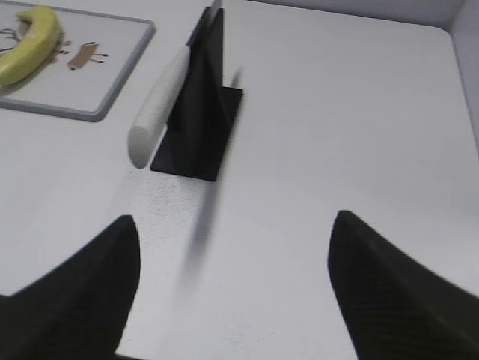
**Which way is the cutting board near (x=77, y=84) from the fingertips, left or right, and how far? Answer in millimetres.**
205 millimetres left

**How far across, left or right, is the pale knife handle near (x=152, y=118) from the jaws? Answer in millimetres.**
59 millimetres left

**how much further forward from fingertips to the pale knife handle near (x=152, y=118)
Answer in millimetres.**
161 millimetres

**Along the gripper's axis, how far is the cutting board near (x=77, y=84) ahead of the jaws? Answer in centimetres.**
39.9 centimetres

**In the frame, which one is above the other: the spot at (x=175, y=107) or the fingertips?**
the spot at (x=175, y=107)

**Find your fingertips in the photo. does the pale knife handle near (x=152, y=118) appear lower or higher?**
higher

